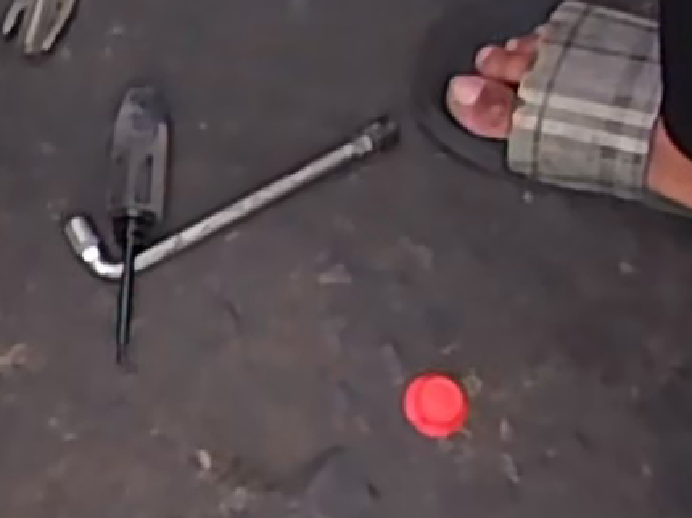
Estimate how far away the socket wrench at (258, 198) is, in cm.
69.7
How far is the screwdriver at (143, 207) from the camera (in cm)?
67.8
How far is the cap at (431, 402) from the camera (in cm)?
65.8
